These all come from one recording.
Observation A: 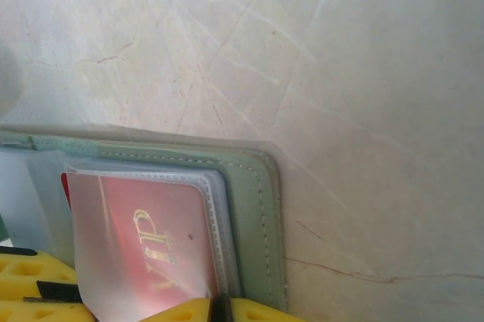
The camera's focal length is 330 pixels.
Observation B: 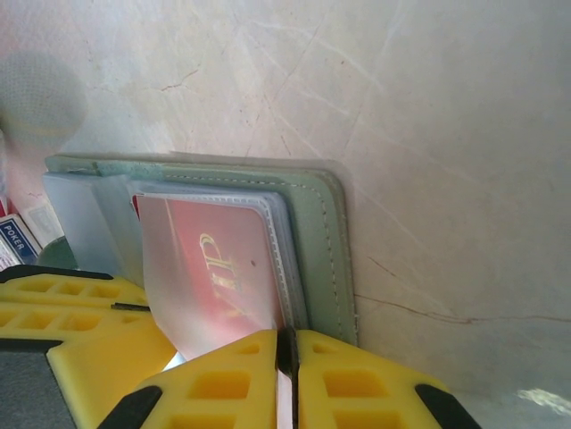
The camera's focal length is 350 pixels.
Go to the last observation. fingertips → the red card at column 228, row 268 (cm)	2.6
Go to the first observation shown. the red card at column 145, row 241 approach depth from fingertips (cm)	1.1
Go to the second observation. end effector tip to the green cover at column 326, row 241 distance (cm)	3.5
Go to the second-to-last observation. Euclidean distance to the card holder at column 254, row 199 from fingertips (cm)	3.9
